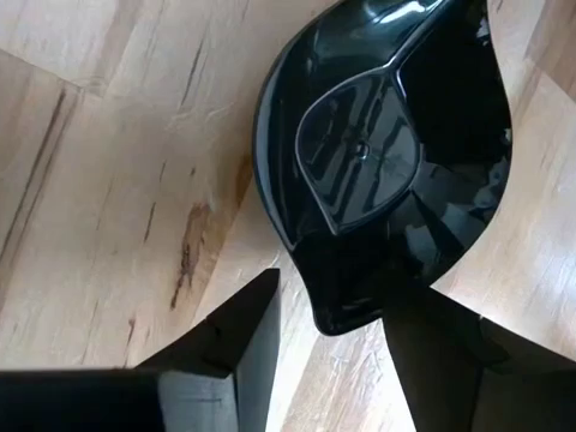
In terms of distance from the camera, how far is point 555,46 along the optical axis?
0.540 feet

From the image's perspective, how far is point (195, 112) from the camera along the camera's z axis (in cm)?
10.7

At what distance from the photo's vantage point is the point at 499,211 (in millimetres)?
164

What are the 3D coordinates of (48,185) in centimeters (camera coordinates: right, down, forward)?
(-5.8, -0.7, 9.5)

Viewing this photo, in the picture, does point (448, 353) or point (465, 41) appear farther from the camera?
point (465, 41)

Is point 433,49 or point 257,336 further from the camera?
point 433,49

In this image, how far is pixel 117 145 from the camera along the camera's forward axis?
10.0 centimetres

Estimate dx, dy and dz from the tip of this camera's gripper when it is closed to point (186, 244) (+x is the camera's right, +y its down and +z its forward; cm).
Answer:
(-4.2, -1.1, 0.2)

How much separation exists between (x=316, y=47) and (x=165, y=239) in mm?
65

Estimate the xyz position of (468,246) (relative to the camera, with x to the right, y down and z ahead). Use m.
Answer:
(0.054, 0.009, 0.116)

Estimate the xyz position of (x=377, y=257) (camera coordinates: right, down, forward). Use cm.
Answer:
(2.5, 1.2, 10.9)

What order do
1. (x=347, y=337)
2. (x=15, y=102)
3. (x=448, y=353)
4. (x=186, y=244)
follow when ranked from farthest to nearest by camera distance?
(x=347, y=337) → (x=186, y=244) → (x=15, y=102) → (x=448, y=353)

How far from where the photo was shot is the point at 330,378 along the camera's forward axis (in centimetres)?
13.9

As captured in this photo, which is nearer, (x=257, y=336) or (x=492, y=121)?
(x=257, y=336)

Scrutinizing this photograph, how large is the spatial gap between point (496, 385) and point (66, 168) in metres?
0.100

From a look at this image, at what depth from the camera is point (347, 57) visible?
10.4 centimetres

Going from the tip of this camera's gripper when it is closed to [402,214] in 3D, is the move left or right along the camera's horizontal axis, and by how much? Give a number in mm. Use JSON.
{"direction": "right", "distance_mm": 19}

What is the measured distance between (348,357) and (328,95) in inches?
3.61

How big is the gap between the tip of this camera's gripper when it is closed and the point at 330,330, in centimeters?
1.3

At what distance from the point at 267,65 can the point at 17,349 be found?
0.325 ft

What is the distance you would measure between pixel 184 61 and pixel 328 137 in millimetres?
43

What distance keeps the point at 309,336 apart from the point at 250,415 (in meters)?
0.065

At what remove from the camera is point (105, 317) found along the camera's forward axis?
105 mm

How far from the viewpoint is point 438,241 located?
0.374 feet

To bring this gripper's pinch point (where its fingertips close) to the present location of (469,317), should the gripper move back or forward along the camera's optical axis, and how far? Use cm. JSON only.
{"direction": "back", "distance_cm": 3.6}

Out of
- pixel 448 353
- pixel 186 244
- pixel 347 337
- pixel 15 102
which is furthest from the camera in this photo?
pixel 347 337

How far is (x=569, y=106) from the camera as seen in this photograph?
175 mm
